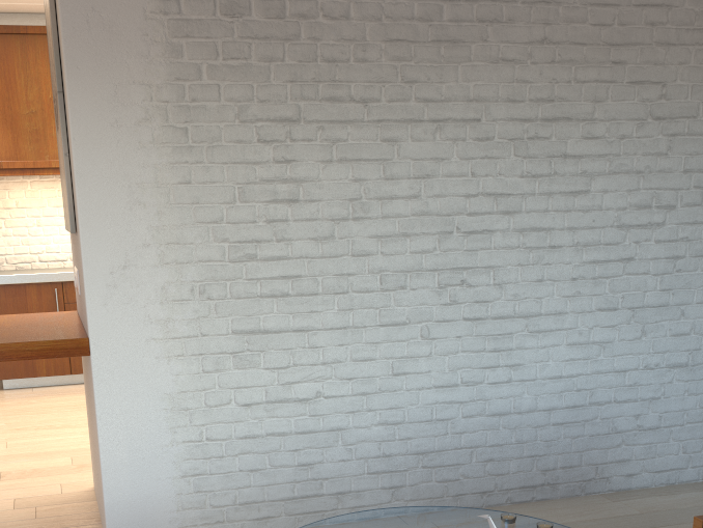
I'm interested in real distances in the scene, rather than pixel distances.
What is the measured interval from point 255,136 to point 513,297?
4.37 feet

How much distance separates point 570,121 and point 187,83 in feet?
5.39

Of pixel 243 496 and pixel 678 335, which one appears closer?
pixel 243 496

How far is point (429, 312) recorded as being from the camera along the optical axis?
157 inches

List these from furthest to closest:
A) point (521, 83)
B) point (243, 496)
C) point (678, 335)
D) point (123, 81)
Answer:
point (678, 335)
point (521, 83)
point (243, 496)
point (123, 81)

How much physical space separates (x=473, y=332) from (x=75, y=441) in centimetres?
277

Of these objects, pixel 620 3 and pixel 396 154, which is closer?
pixel 396 154

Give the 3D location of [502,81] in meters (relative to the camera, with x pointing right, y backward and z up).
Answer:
(0.61, -4.03, 0.72)

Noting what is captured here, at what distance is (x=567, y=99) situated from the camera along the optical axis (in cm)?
414

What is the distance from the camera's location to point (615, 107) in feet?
13.8

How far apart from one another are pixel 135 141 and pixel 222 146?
335mm

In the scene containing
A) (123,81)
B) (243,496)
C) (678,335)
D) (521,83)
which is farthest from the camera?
(678,335)

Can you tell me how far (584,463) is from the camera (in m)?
4.31

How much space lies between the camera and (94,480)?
4316mm

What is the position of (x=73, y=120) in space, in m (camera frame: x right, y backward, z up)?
(-1.03, -3.48, 0.52)

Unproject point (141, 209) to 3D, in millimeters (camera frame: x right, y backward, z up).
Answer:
(-811, -3573, 209)

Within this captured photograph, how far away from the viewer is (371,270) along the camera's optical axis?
3.89 meters

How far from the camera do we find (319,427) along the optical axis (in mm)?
3863

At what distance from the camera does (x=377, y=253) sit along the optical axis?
12.8 feet

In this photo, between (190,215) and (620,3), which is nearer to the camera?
(190,215)

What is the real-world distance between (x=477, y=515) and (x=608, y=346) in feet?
5.47

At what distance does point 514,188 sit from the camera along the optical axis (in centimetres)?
409

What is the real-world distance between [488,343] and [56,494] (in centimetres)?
228
